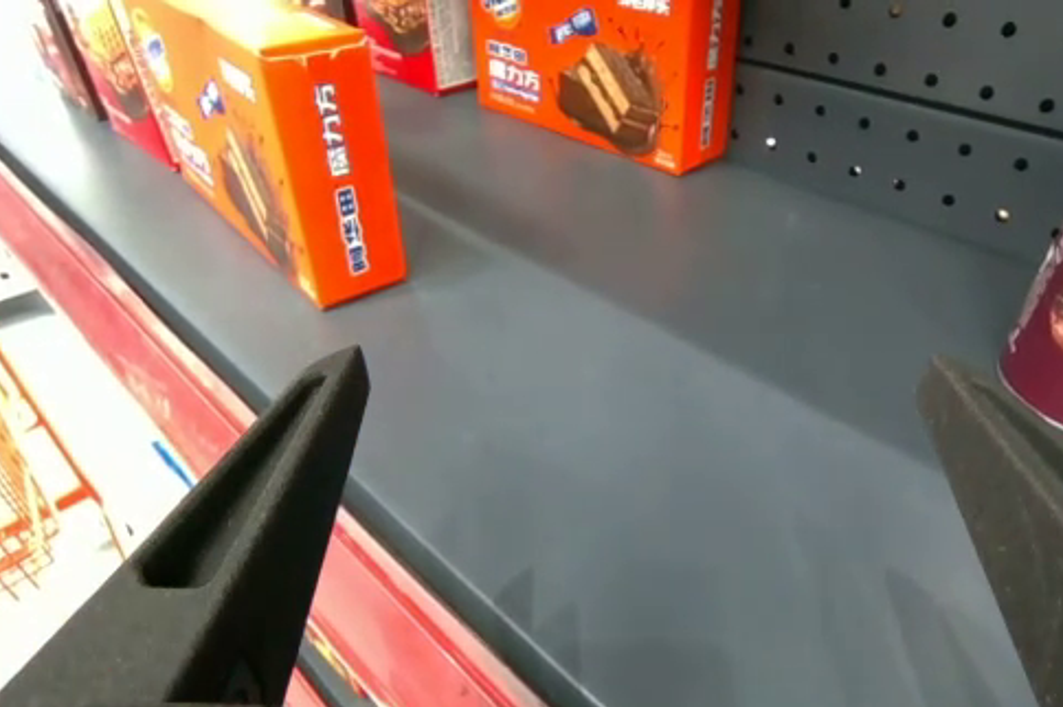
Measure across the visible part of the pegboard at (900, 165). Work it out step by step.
Real size: about 5.6 cm
Edges: (889, 214), (914, 107)
Size in pixels = sqrt((914 - 889)^2 + (214 - 107)^2) = 110 px
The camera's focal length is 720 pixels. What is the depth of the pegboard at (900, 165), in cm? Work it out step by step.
Depth = focal length * real size / size in pixels = 720 * 5.6 / 110 = 36.7 cm
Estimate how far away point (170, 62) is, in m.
0.343
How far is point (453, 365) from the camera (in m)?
0.276
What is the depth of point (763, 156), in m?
0.451
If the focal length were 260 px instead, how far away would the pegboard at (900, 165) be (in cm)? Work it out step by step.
Depth = focal length * real size / size in pixels = 260 * 5.6 / 110 = 13.2 cm
